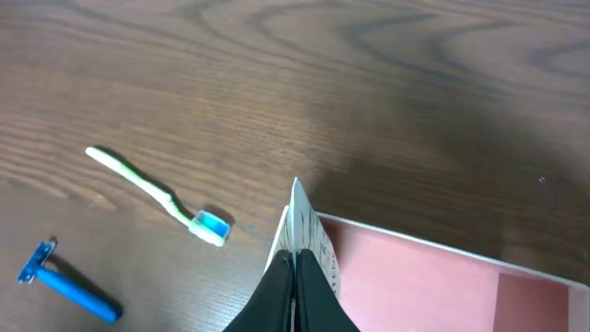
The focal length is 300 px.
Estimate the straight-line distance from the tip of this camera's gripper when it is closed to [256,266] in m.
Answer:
0.204

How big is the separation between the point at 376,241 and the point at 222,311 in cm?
15.9

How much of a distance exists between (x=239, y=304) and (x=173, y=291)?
0.066 metres

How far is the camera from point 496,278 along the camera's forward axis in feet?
0.857

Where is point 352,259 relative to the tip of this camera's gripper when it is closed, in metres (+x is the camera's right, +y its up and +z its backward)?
(0.056, -0.054, -0.184)

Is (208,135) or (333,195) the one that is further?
(208,135)

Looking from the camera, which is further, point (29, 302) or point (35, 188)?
point (35, 188)

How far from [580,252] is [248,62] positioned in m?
0.370

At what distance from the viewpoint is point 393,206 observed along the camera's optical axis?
288 mm

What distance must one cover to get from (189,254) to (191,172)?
0.271 ft

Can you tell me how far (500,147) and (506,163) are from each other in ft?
0.057

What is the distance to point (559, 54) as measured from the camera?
309 mm

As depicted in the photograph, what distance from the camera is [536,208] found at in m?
0.274

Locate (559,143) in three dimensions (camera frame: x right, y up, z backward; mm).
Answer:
(259, 21, -287)

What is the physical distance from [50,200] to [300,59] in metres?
0.318

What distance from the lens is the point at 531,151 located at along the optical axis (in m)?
0.288

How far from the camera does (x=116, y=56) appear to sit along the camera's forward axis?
0.364 meters

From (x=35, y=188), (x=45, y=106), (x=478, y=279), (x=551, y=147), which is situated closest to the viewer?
(x=478, y=279)

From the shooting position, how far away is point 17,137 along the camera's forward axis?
34.9 centimetres

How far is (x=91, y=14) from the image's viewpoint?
0.384 metres

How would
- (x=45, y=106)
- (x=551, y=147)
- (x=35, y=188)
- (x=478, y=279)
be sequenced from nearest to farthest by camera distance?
(x=478, y=279), (x=551, y=147), (x=35, y=188), (x=45, y=106)

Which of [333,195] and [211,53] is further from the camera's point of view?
[211,53]

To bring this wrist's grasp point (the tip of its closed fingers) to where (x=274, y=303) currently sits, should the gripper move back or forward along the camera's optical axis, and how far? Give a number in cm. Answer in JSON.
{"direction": "back", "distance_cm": 3.0}

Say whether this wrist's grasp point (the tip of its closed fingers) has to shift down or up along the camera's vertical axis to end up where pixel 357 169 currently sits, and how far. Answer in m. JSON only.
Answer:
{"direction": "up", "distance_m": 0.030}

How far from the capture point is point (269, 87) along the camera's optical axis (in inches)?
13.09

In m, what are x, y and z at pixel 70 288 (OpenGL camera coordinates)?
(-0.212, -0.118, -0.284)

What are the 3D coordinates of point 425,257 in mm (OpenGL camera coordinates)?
(122, -85, -272)
